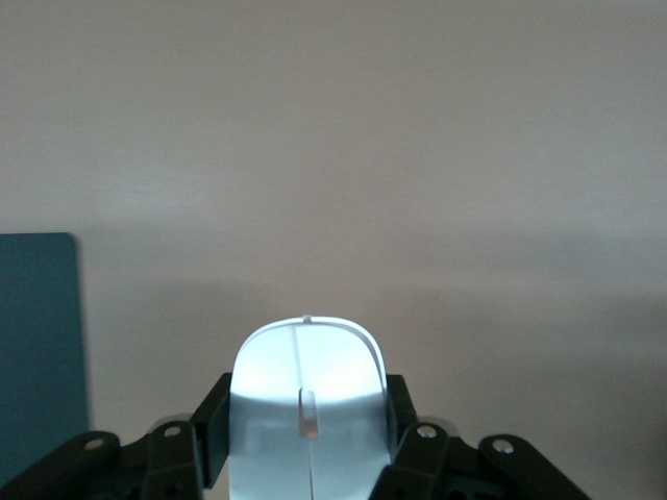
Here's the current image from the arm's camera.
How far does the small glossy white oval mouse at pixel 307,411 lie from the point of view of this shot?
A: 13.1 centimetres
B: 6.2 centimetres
A
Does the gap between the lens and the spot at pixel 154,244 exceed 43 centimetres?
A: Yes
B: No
B
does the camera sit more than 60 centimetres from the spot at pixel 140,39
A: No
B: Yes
A
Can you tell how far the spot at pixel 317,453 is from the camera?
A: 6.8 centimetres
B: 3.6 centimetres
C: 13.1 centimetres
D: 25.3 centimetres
C
